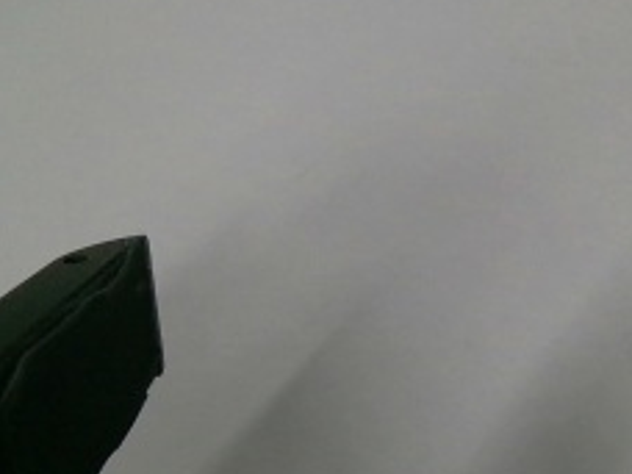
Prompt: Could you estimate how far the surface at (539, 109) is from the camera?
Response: 15.2 cm

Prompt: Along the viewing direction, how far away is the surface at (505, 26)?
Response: 16.8 cm

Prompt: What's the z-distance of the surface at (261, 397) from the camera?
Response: 12.5 cm

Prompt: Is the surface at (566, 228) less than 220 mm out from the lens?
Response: Yep

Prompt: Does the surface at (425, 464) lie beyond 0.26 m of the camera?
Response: Nope

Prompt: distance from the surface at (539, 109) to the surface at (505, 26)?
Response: 3.1 cm

